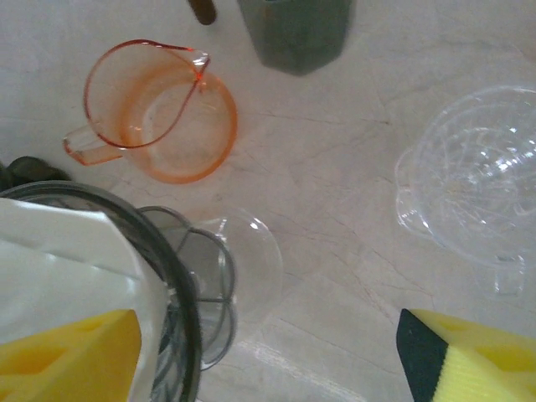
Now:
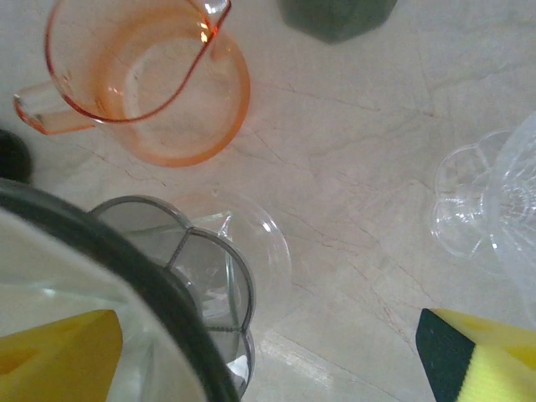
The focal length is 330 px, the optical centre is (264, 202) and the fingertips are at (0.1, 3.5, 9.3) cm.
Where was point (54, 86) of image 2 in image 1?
[90, 128]
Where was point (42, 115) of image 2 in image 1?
[82, 151]
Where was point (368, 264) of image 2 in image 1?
[347, 251]
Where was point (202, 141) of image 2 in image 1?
[203, 161]
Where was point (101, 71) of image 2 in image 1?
[124, 114]
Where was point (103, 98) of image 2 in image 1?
[126, 134]
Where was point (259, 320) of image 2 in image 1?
[259, 306]
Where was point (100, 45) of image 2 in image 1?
[123, 96]
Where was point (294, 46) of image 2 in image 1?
[271, 81]
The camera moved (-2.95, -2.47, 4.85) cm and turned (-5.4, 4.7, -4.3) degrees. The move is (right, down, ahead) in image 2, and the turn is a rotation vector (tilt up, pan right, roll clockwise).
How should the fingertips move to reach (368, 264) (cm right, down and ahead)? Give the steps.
Match in image 1: (347, 251)
Lens distortion: small
Corrected for the turn = (347, 251) rotated by (5.4, -4.7, 4.3) degrees = (315, 224)
Parallax in x = 315 - 368 = -53 px
Pixels from centre = 315 - 264 = 51 px
Depth = (focal length * move right - pixels from centre * move ahead) / parallax = (330 * (-2.95) - 51 * 4.85) / (-53) = (-973.5 - 247.35) / (-53) = -1220.85 / (-53) = 23.0 cm
Right of the camera = (x - centre x) * depth / focal length = (368 - 264) * 23.0 / 330 = 7.2 cm
Down from the camera = (y - centre y) * depth / focal length = (264 - 202) * 23.0 / 330 = 4.3 cm
From the fingertips = (right, down, depth) - fingertips = (7.2, 4.3, 23.0) - (0.1, 3.5, 9.3) = (7.1, 0.8, 13.7) cm
Is that point where the fingertips would close? no
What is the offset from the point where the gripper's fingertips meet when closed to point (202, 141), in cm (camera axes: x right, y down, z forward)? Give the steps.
Match in image 1: (203, 161)
Lens distortion: small
Corrected for the turn = (203, 161) rotated by (5.4, -4.7, 4.3) degrees = (178, 122)
Parallax in x = 178 - 202 = -24 px
Pixels from centre = 178 - 264 = -86 px
Depth = (focal length * move right - pixels from centre * move ahead) / parallax = (330 * (-2.95) - (-86) * 4.85) / (-24) = (-973.5 - (-417.1)) / (-24) = -556.4 / (-24) = 23.2 cm
Right of the camera = (x - centre x) * depth / focal length = (202 - 264) * 23.2 / 330 = -4.4 cm
Down from the camera = (y - centre y) * depth / focal length = (141 - 202) * 23.2 / 330 = -4.3 cm
From the fingertips = (right, down, depth) - fingertips = (-4.4, -4.3, 23.2) - (0.1, 3.5, 9.3) = (-4.5, -7.8, 13.9) cm
Is that point where the fingertips would close? no
